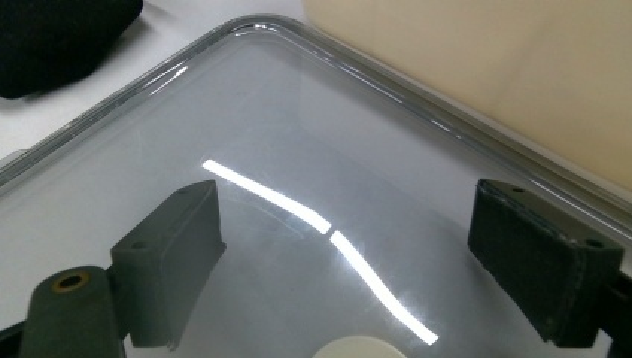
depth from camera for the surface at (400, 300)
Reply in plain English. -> Close to 0.098 m.
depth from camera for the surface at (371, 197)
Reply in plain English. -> Close to 0.115 m.
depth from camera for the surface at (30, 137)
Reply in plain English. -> Close to 0.137 m.
